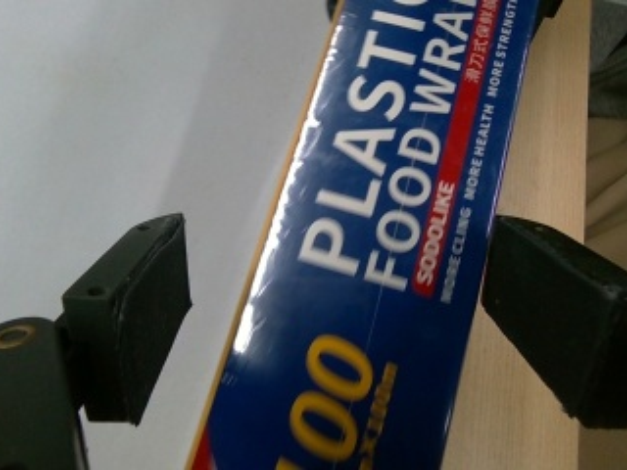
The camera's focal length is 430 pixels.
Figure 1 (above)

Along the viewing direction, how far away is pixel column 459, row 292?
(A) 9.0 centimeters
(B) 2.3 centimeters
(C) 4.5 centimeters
(A) 9.0 centimeters
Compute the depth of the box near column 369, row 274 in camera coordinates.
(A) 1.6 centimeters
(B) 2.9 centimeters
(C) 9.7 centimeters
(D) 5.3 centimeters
(C) 9.7 centimeters
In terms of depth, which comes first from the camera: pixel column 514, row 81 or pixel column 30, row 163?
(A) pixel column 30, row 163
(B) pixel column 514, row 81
(B) pixel column 514, row 81
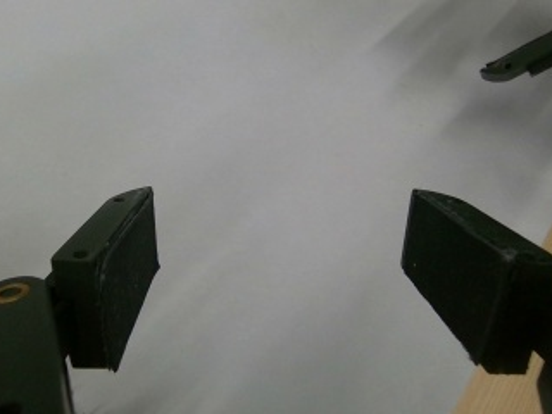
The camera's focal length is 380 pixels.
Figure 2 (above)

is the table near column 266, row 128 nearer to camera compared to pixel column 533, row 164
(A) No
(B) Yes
(B) Yes
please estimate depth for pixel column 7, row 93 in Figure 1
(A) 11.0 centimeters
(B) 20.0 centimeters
(B) 20.0 centimeters
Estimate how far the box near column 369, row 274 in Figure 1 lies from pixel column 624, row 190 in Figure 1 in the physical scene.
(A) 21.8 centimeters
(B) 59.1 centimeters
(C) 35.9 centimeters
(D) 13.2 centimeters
(A) 21.8 centimeters
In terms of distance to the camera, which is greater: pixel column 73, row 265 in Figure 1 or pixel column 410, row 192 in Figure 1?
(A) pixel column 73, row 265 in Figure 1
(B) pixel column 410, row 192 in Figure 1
(A) pixel column 73, row 265 in Figure 1
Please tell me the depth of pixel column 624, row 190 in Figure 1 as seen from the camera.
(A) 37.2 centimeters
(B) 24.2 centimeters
(B) 24.2 centimeters
